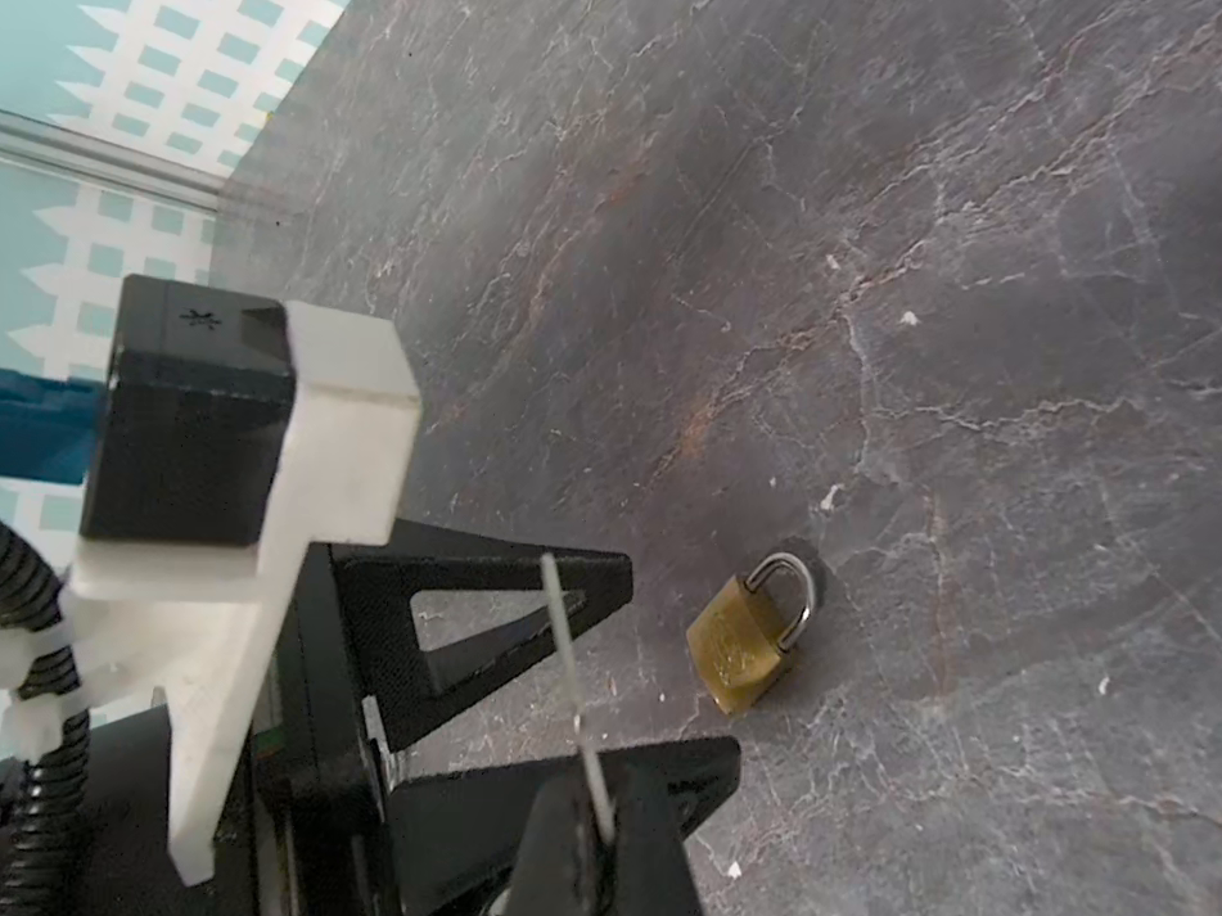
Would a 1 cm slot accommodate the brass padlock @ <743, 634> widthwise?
no

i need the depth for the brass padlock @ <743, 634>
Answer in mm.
225

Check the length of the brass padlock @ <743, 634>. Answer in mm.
40

